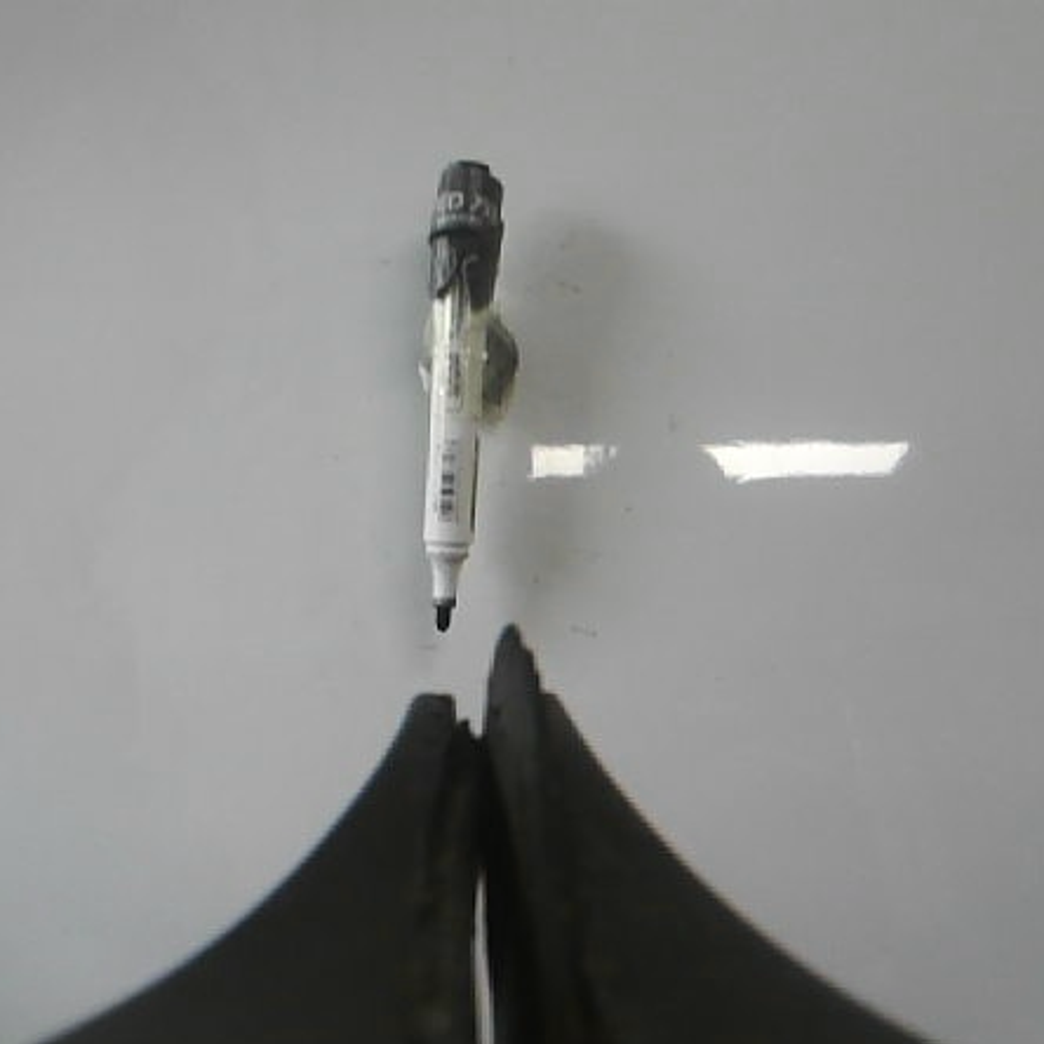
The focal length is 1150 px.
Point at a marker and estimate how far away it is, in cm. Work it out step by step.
Position in the image: (454, 389)
Edge pixels: (470, 161), (470, 544)
Size in pixels = 544 - 161 = 383 px
Actual size ~ 10.8 cm
Depth = focal length * actual size / size in pixels = 1150 * 10.8 / 383 = 32.4 cm
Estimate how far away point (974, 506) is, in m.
0.358
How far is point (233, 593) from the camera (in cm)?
34.9
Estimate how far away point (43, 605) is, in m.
0.348
